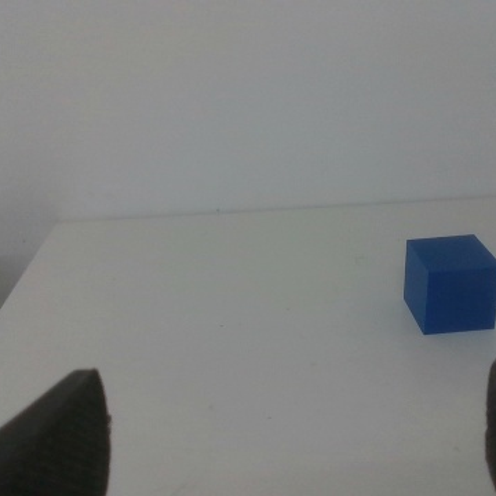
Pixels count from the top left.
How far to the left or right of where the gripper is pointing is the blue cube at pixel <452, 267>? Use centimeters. 11.2 cm right, roughly.
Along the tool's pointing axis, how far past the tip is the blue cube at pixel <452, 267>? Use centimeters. I'd say 29.0 cm.
